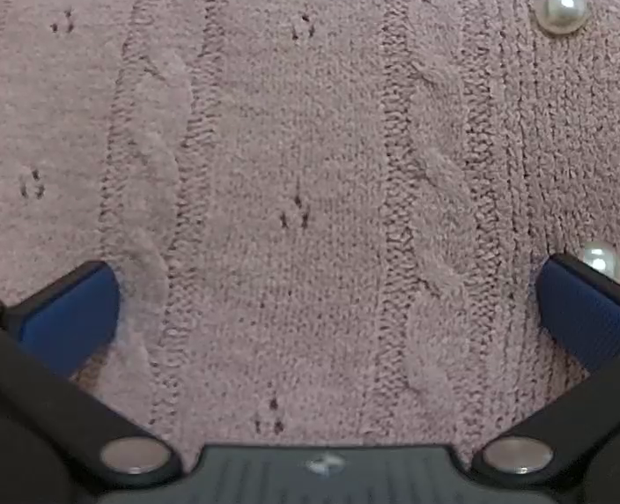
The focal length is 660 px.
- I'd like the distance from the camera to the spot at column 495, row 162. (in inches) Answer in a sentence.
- The spot at column 495, row 162 lies at roughly 5.7 in from the camera.
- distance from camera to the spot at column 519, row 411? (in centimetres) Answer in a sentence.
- The estimated depth of the spot at column 519, row 411 from the camera is 12.8 cm.
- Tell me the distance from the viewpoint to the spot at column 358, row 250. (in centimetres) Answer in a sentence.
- The depth of the spot at column 358, row 250 is 14.2 cm.
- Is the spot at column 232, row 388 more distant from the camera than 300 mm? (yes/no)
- no
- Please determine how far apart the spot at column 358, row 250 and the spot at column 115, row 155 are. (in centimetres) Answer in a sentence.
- The distance from the spot at column 358, row 250 to the spot at column 115, row 155 is 6.6 cm.
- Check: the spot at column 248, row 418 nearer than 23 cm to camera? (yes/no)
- yes
